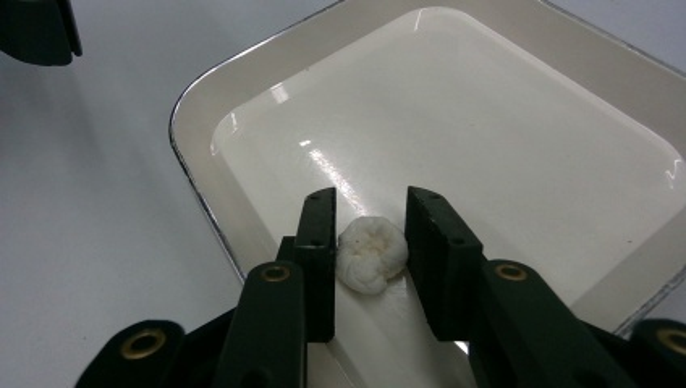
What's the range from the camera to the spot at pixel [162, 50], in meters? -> Roughly 0.181 meters from the viewpoint.
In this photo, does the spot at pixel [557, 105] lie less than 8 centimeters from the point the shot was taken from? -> No
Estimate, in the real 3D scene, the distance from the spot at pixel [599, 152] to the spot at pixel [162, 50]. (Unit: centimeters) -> Estimated: 20.2 centimeters.
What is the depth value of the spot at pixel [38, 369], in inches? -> It's 4.3 inches away.
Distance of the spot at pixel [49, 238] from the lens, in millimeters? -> Depth: 132 millimeters.
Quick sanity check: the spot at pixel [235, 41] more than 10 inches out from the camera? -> No
